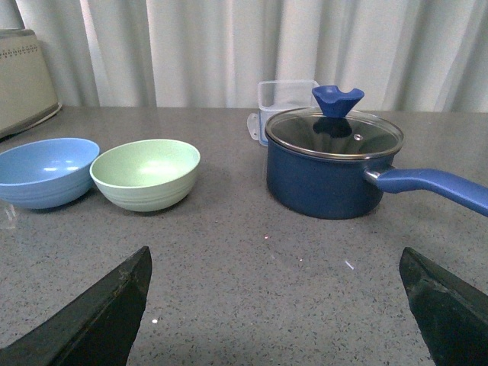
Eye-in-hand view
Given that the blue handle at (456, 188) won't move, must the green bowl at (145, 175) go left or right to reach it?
right

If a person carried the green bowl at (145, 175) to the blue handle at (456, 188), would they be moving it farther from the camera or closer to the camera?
closer

